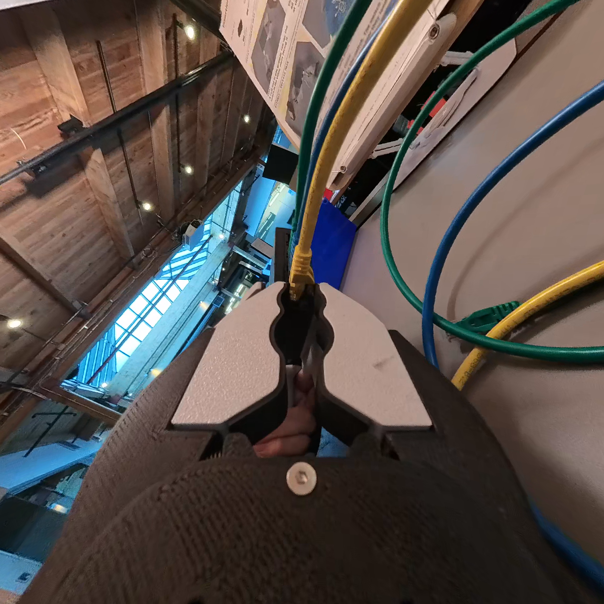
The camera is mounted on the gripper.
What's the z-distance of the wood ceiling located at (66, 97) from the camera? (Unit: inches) Roughly 94.4 in.
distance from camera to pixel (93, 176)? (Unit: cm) Roughly 323.7 cm.
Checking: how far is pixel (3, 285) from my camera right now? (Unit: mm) Roughly 3063 mm.
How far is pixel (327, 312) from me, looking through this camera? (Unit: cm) Roughly 10.4 cm.
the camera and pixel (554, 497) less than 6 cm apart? Nope.
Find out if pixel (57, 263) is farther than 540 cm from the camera Nope.
